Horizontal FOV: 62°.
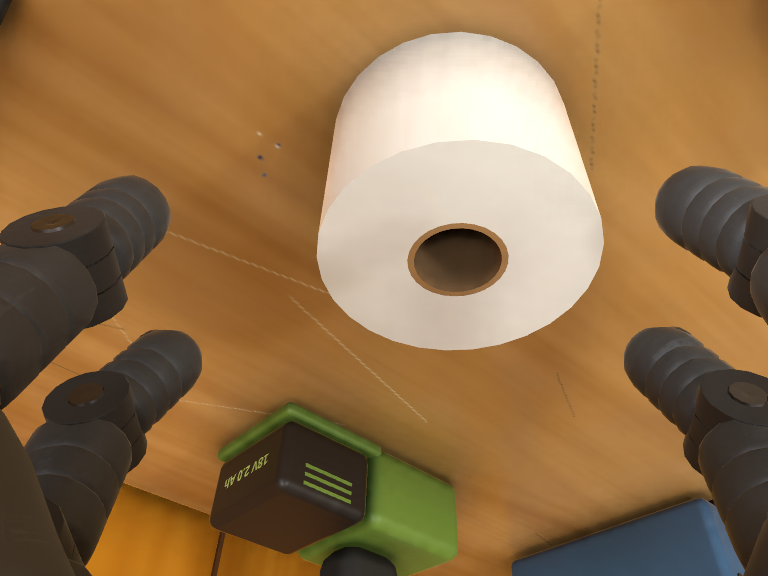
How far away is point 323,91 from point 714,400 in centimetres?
15.7

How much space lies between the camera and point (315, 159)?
0.239 meters

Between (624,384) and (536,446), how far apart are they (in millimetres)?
73

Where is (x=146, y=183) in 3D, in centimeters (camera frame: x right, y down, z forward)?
(-4.7, -2.0, 12.5)

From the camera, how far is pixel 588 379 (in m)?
0.332

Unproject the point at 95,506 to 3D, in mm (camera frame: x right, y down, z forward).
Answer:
(-49, 37, 107)

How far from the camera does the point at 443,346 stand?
21.8 cm

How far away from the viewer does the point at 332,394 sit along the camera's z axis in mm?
348

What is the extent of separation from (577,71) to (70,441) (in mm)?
184

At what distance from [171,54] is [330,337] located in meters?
0.151

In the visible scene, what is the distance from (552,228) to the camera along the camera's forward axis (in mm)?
179

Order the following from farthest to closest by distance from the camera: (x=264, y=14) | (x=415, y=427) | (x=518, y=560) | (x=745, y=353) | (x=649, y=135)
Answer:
(x=518, y=560) → (x=415, y=427) → (x=745, y=353) → (x=649, y=135) → (x=264, y=14)

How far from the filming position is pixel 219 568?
1.521ft

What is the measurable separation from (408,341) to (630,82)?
0.114m

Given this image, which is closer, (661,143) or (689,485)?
(661,143)

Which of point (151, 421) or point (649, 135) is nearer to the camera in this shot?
point (151, 421)

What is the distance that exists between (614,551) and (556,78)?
1.134ft

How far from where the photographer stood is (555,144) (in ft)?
0.563

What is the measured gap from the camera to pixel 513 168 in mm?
165

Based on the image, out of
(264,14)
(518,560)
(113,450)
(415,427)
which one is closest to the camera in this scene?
(113,450)

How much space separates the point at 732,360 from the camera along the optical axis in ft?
1.039

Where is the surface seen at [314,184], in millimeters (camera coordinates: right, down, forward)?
(-27, -40, 247)

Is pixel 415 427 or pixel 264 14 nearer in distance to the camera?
pixel 264 14
